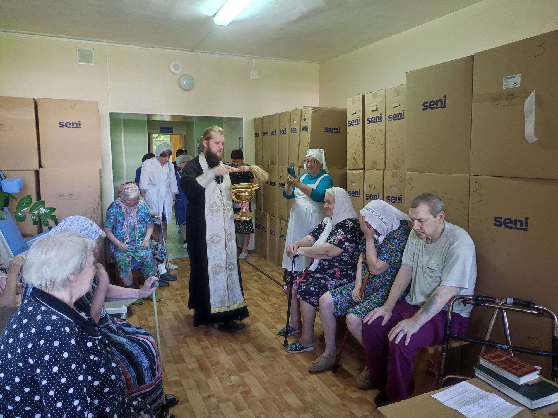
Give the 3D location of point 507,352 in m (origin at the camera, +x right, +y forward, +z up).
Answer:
(1.14, 1.94, -0.72)

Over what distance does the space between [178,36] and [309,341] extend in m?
3.71

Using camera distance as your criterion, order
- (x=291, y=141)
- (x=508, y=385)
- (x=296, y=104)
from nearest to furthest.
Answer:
(x=508, y=385) → (x=291, y=141) → (x=296, y=104)

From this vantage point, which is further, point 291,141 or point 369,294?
point 291,141

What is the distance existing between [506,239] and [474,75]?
92 centimetres

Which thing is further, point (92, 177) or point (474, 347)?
point (92, 177)

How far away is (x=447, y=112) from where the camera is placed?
91.7 inches

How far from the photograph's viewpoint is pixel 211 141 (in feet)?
9.87

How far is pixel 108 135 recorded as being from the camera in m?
4.87

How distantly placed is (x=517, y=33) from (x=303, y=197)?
89.1 inches

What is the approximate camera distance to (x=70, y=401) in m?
1.22

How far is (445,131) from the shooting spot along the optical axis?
2.35 metres

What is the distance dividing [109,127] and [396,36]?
3642 mm

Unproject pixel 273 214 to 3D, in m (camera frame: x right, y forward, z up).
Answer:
(-0.07, 5.24, -0.08)

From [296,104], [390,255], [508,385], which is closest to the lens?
[508,385]

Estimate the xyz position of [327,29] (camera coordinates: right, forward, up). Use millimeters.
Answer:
(527, 4270, 1970)

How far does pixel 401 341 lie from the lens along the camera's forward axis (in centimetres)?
209

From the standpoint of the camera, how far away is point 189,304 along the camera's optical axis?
326 centimetres

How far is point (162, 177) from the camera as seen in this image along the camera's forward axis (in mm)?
5016

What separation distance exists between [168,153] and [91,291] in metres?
3.25

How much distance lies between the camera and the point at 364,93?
4.99m

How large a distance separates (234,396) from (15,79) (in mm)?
4296

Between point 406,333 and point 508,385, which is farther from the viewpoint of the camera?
point 406,333
